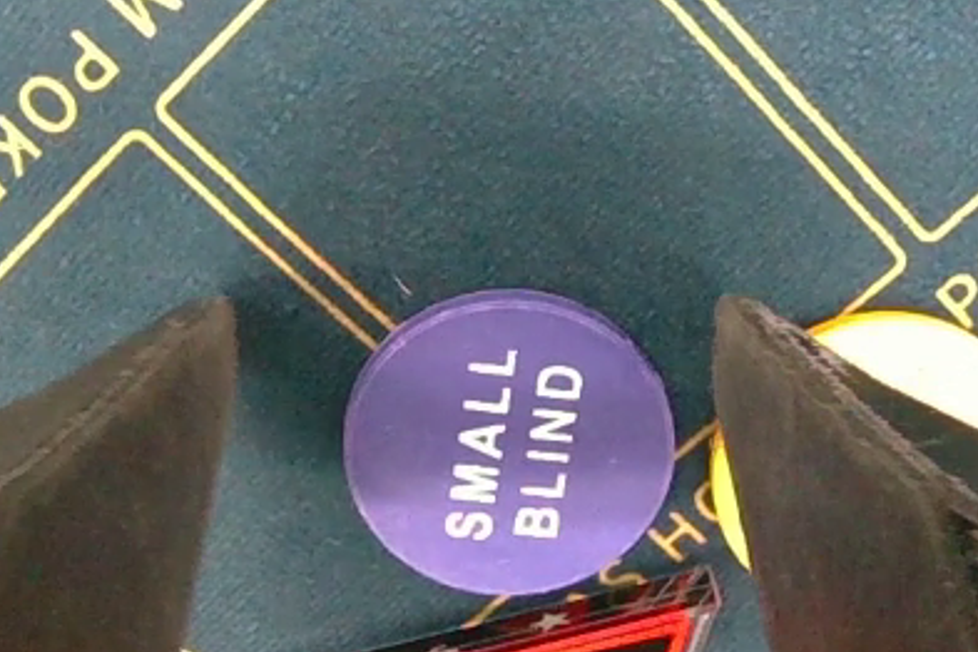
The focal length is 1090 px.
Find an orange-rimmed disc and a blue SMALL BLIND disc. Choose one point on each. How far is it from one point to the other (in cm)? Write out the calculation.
Orange-rimmed disc: at (949, 372), depth ≈ 15.3 cm
Blue SMALL BLIND disc: at (508, 441), depth ≈ 15.5 cm
Difference across the image ≈ 6.3 cm
Depth difference = 15.5 − 15.3 = 0.2 cm
Total distance = √(difference across the image² + depth difference²) = √(6.3² + 0.2²) = 6.3 cm
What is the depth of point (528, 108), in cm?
14.6
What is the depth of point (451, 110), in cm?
14.7
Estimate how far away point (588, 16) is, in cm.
14.3
